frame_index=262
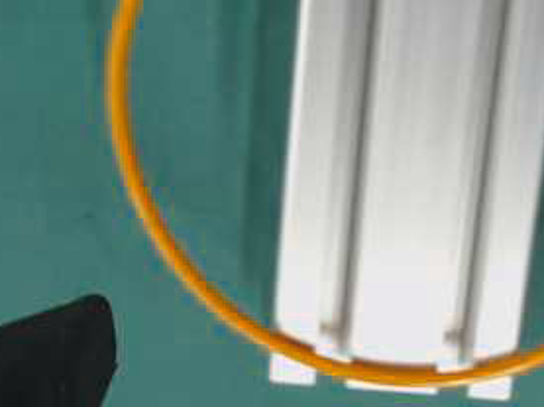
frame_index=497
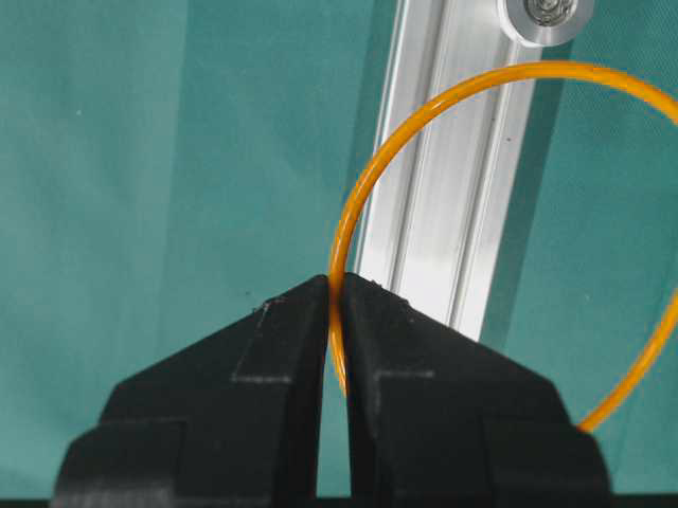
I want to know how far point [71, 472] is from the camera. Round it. About 7cm.
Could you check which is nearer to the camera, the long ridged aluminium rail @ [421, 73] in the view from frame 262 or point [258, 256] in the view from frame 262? The long ridged aluminium rail @ [421, 73] in the view from frame 262.
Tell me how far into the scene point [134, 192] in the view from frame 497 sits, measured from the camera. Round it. About 31cm.
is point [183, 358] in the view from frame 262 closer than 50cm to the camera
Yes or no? Yes.
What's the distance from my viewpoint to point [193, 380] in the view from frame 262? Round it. About 35cm.
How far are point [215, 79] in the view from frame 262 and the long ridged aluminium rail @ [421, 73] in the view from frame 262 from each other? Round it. About 6cm.
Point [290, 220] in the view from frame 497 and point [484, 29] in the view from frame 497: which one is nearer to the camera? Point [484, 29] in the view from frame 497.
